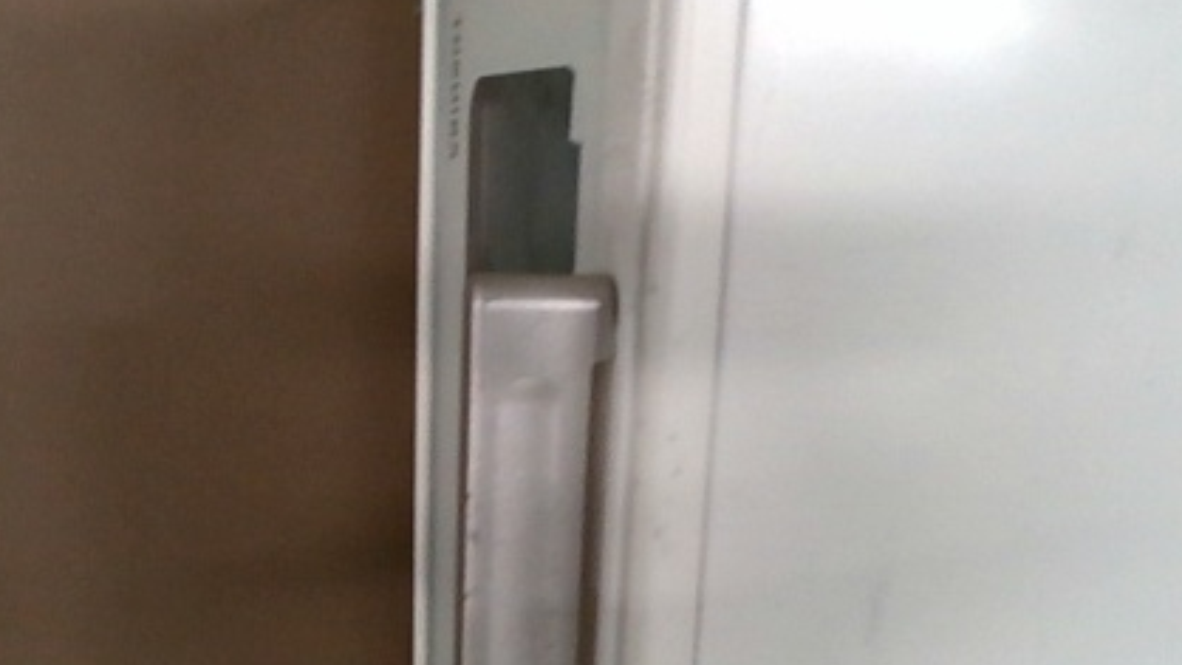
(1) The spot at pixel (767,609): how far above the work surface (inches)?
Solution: 8.2 inches
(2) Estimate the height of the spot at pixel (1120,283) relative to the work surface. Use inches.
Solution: 8.2 inches
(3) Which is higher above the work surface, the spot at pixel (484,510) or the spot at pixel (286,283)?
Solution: the spot at pixel (484,510)
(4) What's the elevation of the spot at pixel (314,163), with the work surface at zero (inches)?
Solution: 0.0 inches
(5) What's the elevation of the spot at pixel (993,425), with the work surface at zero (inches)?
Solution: 8.2 inches
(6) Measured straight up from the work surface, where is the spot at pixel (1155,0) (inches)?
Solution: 8.2 inches
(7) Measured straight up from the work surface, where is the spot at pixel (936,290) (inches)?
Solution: 8.2 inches
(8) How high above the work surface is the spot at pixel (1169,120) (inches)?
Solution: 8.2 inches
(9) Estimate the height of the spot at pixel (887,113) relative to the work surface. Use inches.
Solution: 8.2 inches
